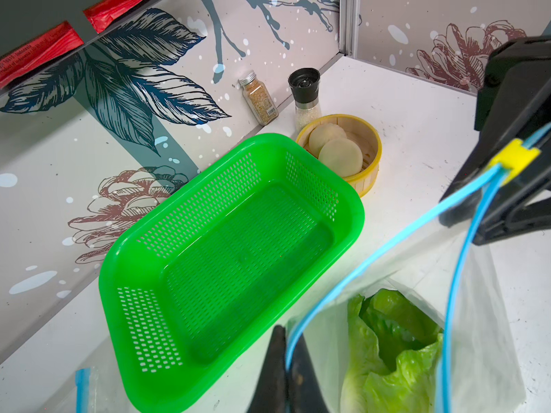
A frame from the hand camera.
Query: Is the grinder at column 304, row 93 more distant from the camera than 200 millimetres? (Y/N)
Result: Y.
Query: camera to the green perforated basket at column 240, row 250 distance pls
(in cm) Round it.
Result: 44 centimetres.
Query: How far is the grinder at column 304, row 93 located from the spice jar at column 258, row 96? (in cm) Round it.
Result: 15 centimetres.
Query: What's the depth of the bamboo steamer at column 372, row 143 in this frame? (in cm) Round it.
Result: 43 centimetres.
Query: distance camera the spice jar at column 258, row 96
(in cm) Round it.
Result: 55 centimetres.
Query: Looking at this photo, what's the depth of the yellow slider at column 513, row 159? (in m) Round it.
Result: 0.09 metres.
